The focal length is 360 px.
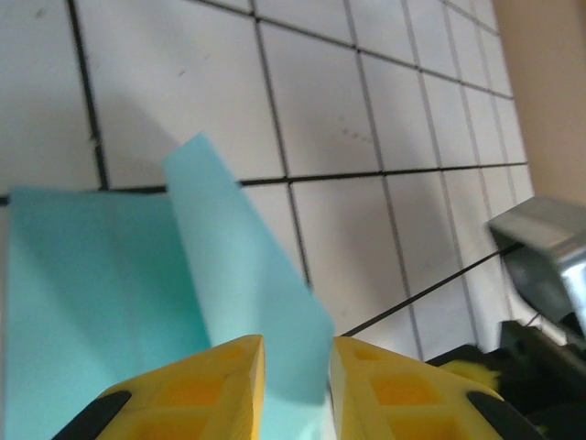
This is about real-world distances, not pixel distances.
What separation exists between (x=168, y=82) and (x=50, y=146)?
0.06m

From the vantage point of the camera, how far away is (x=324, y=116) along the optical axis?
0.798 ft

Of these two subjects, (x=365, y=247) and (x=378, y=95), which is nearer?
(x=365, y=247)

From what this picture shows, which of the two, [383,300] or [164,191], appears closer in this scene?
[164,191]

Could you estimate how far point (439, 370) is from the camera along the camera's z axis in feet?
0.24

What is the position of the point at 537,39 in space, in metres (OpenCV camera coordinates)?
(0.385, -0.284, 0.559)

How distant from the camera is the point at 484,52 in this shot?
49.4 cm

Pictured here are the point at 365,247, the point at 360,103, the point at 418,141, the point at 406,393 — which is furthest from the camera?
the point at 418,141

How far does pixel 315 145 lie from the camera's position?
0.23 meters

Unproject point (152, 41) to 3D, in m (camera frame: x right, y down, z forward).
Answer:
(-0.065, -0.085, 0.169)

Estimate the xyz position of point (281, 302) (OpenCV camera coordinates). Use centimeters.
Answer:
(-0.4, 3.1, 14.1)

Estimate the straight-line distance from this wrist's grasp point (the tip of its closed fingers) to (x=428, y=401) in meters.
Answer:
0.04

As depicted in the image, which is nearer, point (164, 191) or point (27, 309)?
point (27, 309)

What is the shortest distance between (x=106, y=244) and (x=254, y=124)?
0.10m

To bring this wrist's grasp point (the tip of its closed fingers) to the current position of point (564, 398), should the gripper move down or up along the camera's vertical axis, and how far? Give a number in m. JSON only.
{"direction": "down", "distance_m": 0.030}

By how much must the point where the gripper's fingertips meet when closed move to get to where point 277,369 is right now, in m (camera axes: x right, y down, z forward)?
(-0.007, 0.024, 0.048)

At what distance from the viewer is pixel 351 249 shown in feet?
0.79

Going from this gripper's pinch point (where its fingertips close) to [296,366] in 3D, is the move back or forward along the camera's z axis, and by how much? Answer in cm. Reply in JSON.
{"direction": "forward", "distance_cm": 5.2}

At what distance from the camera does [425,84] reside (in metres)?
0.35

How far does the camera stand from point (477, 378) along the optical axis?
5.60 inches

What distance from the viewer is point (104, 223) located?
0.14 metres

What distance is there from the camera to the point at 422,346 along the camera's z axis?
0.28 m

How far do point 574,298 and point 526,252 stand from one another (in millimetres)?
21

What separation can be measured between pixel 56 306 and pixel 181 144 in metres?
0.09

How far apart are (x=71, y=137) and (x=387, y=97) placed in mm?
243

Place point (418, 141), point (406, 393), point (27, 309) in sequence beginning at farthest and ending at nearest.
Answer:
point (418, 141) → point (27, 309) → point (406, 393)

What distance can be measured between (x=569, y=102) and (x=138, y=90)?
63.2 cm
